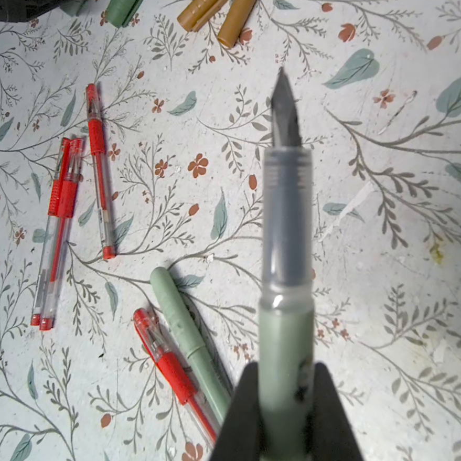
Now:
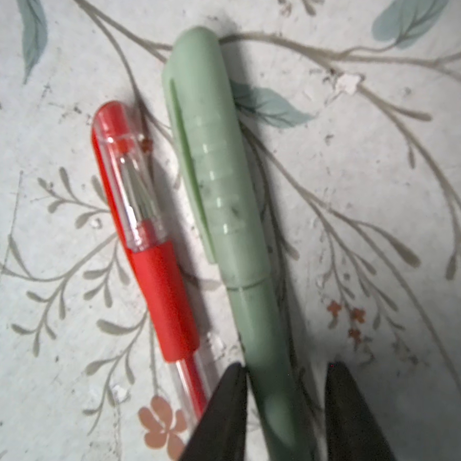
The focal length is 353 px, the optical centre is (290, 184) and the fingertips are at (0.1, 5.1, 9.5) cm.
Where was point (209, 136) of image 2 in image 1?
[165, 301]
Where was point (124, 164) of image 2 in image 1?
[147, 329]
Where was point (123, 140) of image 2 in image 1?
[144, 320]
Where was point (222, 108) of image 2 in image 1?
[167, 290]
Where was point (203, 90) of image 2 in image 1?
[160, 287]
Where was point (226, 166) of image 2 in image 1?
[172, 310]
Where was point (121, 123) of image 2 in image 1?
[143, 314]
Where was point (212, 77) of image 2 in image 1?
[162, 281]
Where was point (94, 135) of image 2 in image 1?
[134, 325]
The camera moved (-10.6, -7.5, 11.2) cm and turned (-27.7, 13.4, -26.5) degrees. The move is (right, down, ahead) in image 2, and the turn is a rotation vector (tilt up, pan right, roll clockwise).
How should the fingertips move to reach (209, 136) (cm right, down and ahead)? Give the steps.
In image 1: (165, 301)
Lens distortion: small
Corrected for the turn = (165, 301) rotated by (27.7, -13.4, 26.5) degrees = (59, 36)
Parallax in x = 59 - 209 = -150 px
Pixels from centre = 59 - 290 = -231 px
Depth = (focal length * move right - pixels from centre * move ahead) / parallax = (353 * (-10.6) - (-231) * 11.2) / (-150) = (-3741.8 - (-2587.2)) / (-150) = -1154.6 / (-150) = 7.7 cm
Right of the camera = (x - centre x) * depth / focal length = (209 - 290) * 7.7 / 353 = -1.8 cm
Down from the camera = (y - centre y) * depth / focal length = (136 - 184) * 7.7 / 353 = -1.0 cm
From the fingertips = (right, down, depth) - fingertips = (-1.8, -1.0, 7.7) - (0.1, 5.1, 9.5) = (-1.9, -6.1, -1.8) cm
Between the fingers? no
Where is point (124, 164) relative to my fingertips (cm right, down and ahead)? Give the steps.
In image 1: (147, 329)
Lens distortion: small, but non-square pixels can throw off triangulation
Depth by eye: about 9.2 cm
Right of the camera = (x - centre x) * depth / focal length = (124 - 290) * 9.2 / 353 = -4.3 cm
Down from the camera = (y - centre y) * depth / focal length = (164 - 184) * 9.2 / 353 = -0.5 cm
From the fingertips = (right, down, depth) - fingertips = (-4.3, -0.5, 9.2) - (0.1, 5.1, 9.5) = (-4.4, -5.6, -0.3) cm
Between the fingers? no
